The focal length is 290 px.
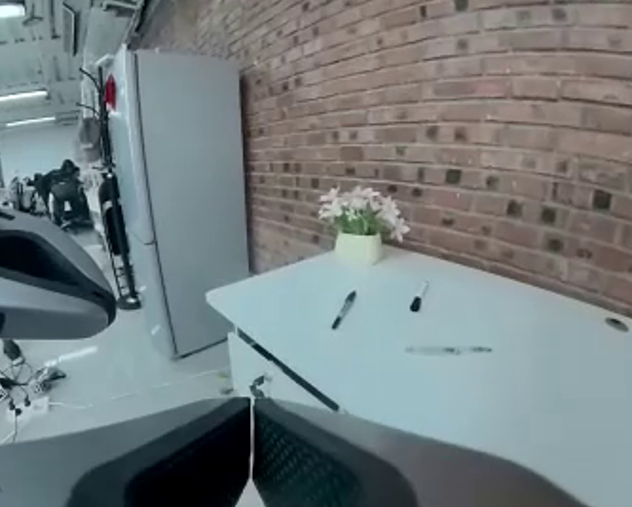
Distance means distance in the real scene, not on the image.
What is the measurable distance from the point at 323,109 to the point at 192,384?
138.8 centimetres

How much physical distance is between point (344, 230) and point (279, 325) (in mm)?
379

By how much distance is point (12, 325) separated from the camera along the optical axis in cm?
9.7

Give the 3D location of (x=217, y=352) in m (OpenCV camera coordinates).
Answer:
(-0.553, 0.572, 1.523)

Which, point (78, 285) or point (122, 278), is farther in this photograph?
point (122, 278)

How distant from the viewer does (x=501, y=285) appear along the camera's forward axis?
2.252 feet

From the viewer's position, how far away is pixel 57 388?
1019 millimetres

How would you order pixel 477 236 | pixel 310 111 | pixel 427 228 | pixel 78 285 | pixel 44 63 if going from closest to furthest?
pixel 78 285 → pixel 477 236 → pixel 427 228 → pixel 310 111 → pixel 44 63

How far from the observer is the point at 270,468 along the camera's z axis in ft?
0.277

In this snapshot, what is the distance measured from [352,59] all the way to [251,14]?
0.729 metres

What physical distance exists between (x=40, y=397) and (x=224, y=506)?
1.662 meters

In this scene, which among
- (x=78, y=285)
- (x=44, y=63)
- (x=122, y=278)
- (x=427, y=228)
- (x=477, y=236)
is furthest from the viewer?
(x=44, y=63)

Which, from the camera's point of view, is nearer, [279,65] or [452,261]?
[452,261]

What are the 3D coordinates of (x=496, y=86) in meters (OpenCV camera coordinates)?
(0.478, -0.421, 0.650)

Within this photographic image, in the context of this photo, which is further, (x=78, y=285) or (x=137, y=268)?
(x=137, y=268)

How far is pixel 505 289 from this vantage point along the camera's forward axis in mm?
666

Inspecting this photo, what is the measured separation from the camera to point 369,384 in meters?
0.380

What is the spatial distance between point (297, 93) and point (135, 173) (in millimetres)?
771

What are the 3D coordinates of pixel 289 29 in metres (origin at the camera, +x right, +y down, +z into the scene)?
(-0.075, -0.960, 1.057)

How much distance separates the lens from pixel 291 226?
1362mm

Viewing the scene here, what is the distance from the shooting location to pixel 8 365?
3.433 feet

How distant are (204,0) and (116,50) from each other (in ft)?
7.754

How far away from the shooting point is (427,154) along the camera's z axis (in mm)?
835
